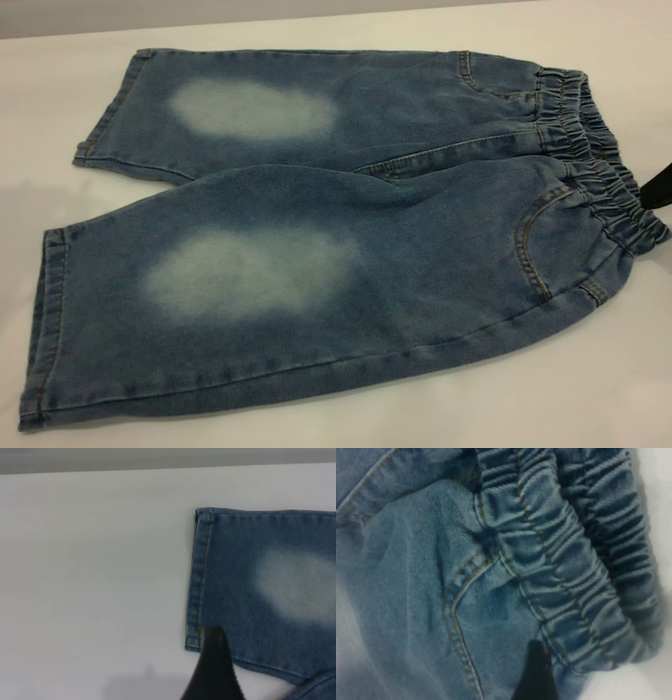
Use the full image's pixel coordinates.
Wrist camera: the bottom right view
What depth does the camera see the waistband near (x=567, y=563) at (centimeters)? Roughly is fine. 15 cm
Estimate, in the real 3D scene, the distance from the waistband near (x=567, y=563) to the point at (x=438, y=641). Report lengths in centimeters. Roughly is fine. 11 cm
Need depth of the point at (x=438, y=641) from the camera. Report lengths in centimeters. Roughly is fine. 22 cm
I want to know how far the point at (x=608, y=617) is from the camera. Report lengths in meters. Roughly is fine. 0.14 m
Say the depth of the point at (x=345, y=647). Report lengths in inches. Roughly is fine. 13 in
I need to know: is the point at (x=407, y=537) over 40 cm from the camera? No
